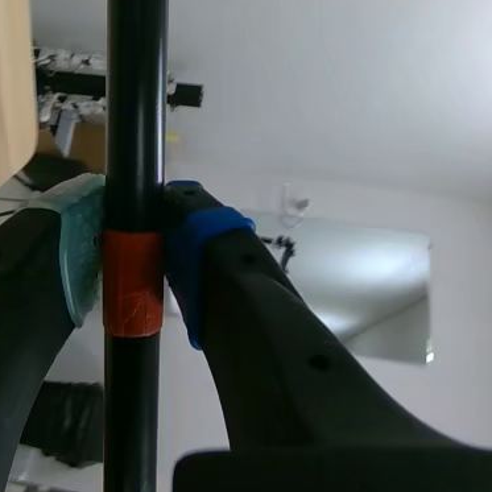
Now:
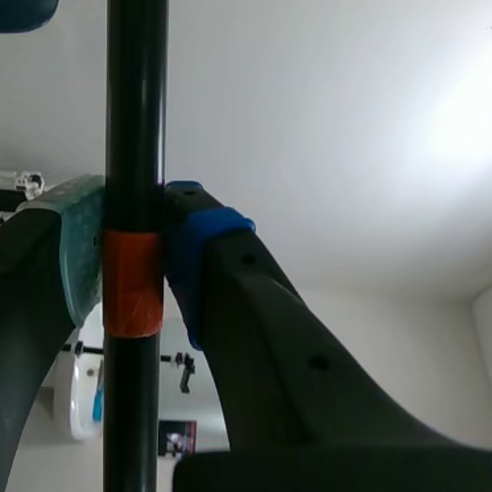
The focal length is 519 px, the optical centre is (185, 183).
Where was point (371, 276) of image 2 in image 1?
[475, 182]
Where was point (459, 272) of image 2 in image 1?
out of view
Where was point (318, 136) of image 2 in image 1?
[440, 26]
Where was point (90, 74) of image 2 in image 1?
out of view
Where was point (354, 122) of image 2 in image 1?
[483, 10]
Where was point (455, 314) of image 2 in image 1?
out of view
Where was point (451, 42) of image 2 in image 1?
out of view
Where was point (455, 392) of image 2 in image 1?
out of view
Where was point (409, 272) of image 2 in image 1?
out of view
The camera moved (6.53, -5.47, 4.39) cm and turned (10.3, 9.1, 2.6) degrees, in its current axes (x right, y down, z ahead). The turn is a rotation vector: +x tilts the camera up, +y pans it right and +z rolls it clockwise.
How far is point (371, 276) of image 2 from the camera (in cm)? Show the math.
Match in image 1: (475, 182)
Lens distortion: small
Without the rotation = (475, 182) rotated by (-10.3, -9.1, -2.6) degrees = (379, 262)
Disparity in y = 262 - 276 = -14 px
Pixels from centre = 262 - 183 = 79 px
Depth = (focal length × move down - pixels from centre × move ahead) / disparity = (519 × (-5.47) - 79 × 4.39) / (-14) = (-2838.93 - 346.81) / (-14) = -3185.74 / (-14) = 227.6 cm
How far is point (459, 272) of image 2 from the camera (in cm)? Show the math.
Match in image 1: out of view, so can't triangulate
Depth by eye ≈ 216.6 cm
